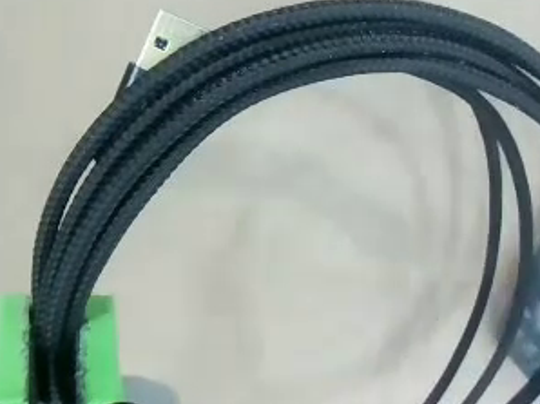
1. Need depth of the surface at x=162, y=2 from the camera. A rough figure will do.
about 0.18 m
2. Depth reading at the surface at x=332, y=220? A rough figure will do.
about 0.22 m
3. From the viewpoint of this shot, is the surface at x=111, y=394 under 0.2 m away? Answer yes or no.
yes
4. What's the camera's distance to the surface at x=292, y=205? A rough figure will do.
about 0.21 m
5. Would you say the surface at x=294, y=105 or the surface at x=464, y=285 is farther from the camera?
the surface at x=464, y=285
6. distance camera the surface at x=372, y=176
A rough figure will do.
about 0.21 m
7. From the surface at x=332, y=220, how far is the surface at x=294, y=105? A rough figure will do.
about 0.04 m
